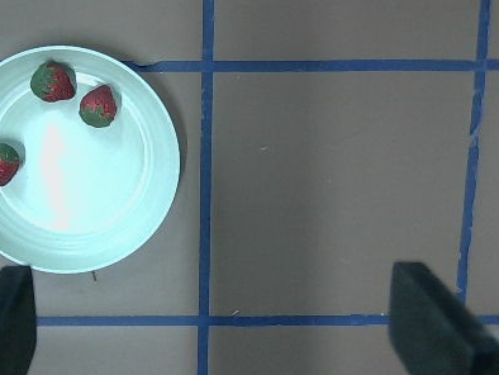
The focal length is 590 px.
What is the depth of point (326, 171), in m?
0.531
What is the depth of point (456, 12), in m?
0.509
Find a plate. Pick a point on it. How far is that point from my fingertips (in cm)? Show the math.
Where the fingertips would meet: at (211, 276), depth: about 15.9 cm
Plate: at (89, 197), depth: about 52.8 cm
Ahead = object depth - fingertip depth = 52.8 - 15.9 = 36.9 cm
Right of the fingertips: about -8.2 cm
Down from the fingertips: about 1.9 cm
Straight-line distance = sqrt(ahead^2 + right^2 + down^2) = sqrt(36.9^2 + (-8.2)^2 + 1.9^2) = 37.8 cm
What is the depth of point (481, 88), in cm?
52.0
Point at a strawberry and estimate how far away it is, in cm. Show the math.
Location: (98, 105)
Edges: (91, 90), (103, 125)
Span in the image = sqrt((103 - 91)^2 + (125 - 90)^2) = 37 px
Actual span: about 3.1 cm
Depth = focal length * actual span / span in the image = 590 * 3.1 / 37 = 49.4 cm
